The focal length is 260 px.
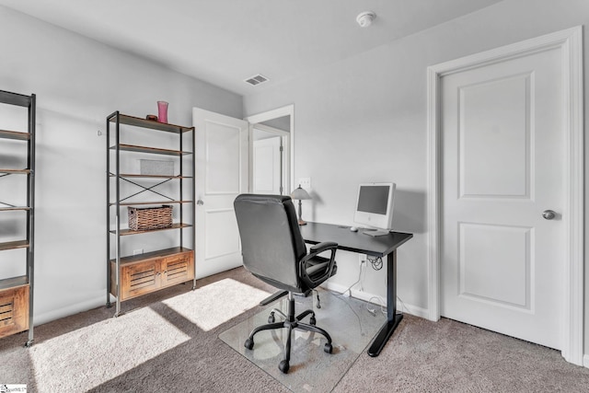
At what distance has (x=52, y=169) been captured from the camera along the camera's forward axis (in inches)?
85.5

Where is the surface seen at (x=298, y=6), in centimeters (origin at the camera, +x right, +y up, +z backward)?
(3, 142, -193)

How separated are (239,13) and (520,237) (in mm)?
2700

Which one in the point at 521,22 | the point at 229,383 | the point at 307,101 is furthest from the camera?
the point at 307,101

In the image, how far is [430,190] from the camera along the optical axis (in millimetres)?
2162

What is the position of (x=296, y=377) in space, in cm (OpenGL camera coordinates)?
(1, -107, -152)

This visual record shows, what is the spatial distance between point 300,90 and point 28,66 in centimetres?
242

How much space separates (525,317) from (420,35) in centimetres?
236

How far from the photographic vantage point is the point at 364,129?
2553 mm

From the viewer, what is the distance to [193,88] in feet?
10.4

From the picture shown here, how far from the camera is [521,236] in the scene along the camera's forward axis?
188cm

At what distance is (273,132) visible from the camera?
14.0ft

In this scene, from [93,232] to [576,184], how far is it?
3.75 meters

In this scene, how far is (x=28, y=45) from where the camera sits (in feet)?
6.73

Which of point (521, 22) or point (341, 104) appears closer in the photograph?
point (521, 22)

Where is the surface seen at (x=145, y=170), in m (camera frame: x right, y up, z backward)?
(-1.49, 0.26, -2.59)

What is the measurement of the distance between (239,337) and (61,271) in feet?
5.52

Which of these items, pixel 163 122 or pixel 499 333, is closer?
pixel 499 333

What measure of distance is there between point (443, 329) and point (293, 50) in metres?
2.79

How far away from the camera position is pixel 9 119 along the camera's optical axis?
198 centimetres

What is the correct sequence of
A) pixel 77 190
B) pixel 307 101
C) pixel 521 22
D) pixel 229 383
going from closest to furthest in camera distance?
pixel 229 383 < pixel 521 22 < pixel 77 190 < pixel 307 101

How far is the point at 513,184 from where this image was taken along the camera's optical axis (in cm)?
189
